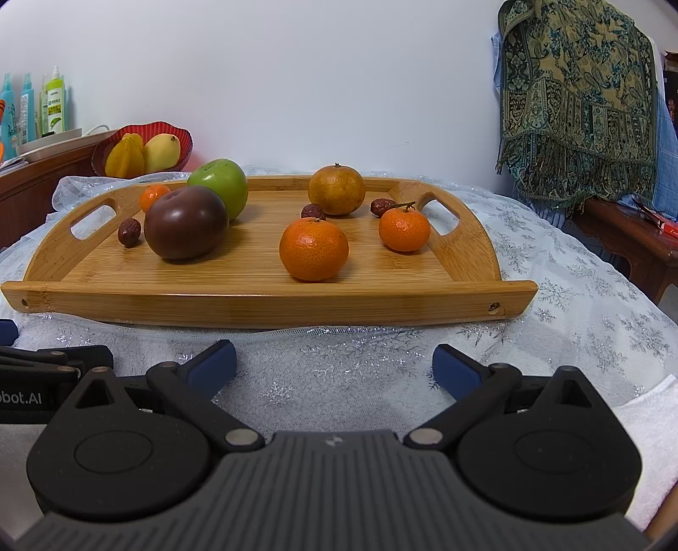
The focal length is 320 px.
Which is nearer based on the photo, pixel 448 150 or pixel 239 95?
pixel 239 95

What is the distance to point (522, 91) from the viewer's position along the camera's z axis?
0.557 metres

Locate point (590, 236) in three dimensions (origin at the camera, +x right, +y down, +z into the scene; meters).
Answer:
(0.549, -0.074, 0.513)

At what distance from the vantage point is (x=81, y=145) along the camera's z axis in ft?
1.481

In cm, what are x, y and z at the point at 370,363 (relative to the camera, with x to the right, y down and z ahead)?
(1.8, 4.7, 15.7)

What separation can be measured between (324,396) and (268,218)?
19.6 cm

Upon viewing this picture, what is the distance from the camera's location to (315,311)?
16.2 centimetres

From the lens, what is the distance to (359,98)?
629 millimetres

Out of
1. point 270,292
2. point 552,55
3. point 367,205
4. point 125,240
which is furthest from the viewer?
point 552,55

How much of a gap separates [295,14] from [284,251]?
0.651m

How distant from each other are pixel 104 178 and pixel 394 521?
562 mm

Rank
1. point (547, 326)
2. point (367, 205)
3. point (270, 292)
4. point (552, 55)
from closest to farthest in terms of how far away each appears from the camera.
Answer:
point (270, 292)
point (547, 326)
point (367, 205)
point (552, 55)

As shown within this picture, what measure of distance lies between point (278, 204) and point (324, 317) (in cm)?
20.0

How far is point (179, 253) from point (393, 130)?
60.5 centimetres

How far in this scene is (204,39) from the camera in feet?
1.757

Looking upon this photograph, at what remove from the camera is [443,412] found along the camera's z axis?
66 millimetres

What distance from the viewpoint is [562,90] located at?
478 millimetres

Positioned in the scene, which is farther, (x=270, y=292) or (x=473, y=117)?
(x=473, y=117)

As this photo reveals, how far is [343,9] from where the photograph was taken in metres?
0.522

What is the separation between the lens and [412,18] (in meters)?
0.531

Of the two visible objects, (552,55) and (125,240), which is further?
(552,55)

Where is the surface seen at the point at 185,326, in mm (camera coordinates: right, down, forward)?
(-87, 32, 167)

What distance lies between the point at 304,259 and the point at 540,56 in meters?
0.740
